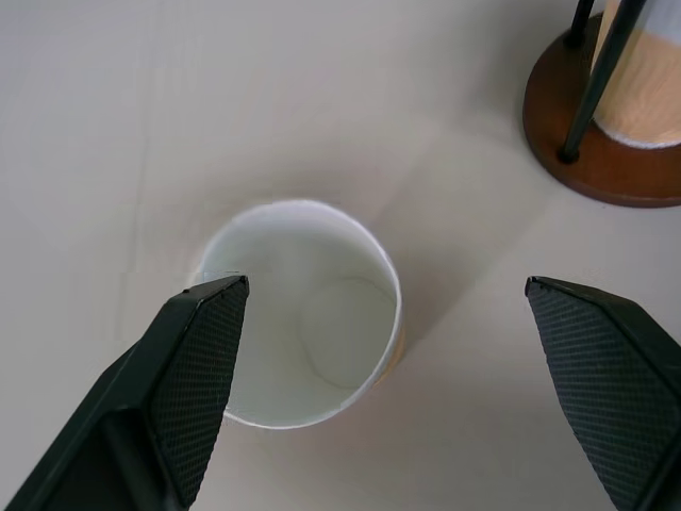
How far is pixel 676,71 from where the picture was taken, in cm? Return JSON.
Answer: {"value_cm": 15.6}
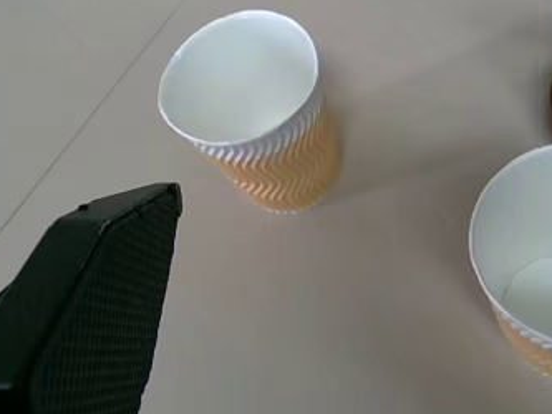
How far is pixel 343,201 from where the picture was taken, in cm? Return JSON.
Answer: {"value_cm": 34.4}
